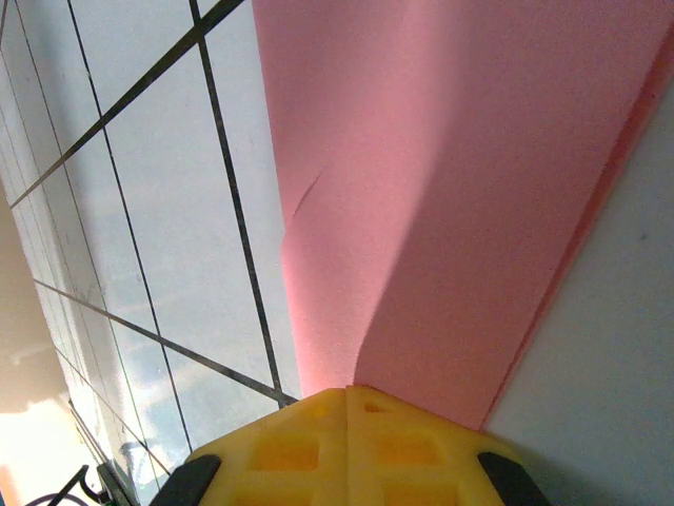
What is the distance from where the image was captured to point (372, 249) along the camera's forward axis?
0.08 meters

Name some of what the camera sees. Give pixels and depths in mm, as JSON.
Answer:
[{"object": "creased pink paper sheet", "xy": [453, 190], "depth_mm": 62}]

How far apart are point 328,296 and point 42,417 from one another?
2.465 feet

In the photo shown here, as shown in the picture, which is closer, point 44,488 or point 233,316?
point 233,316

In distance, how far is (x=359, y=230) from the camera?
0.08 metres

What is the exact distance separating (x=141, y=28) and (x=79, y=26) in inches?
2.53

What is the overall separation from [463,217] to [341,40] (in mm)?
37

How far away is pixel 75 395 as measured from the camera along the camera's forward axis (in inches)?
22.26

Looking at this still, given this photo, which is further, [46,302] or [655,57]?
[46,302]

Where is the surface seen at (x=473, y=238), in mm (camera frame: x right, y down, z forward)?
(20, -3, 62)

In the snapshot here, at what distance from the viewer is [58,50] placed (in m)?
0.20

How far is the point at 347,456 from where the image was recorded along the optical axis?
2.48 inches

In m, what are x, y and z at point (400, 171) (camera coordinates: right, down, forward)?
(0.011, -0.014, 0.069)

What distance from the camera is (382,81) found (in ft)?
0.22

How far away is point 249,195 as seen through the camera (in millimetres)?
105

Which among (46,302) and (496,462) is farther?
(46,302)

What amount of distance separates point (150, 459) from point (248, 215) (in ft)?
0.85

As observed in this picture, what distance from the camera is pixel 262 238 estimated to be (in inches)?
4.15
